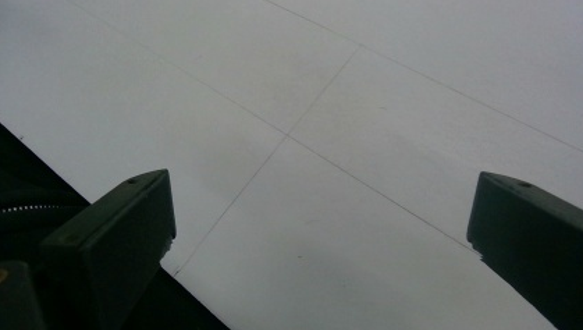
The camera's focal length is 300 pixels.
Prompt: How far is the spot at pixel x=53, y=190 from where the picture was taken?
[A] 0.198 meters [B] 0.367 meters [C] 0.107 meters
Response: A

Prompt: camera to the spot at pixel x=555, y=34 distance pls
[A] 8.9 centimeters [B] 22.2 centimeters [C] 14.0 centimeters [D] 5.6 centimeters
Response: B

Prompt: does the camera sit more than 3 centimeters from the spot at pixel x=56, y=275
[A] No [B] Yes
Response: B

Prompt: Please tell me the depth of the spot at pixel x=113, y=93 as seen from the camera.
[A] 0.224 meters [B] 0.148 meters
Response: A

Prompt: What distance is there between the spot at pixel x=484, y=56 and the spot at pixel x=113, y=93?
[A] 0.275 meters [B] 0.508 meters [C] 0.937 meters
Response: A

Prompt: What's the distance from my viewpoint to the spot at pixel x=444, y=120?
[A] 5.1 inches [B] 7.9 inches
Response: B

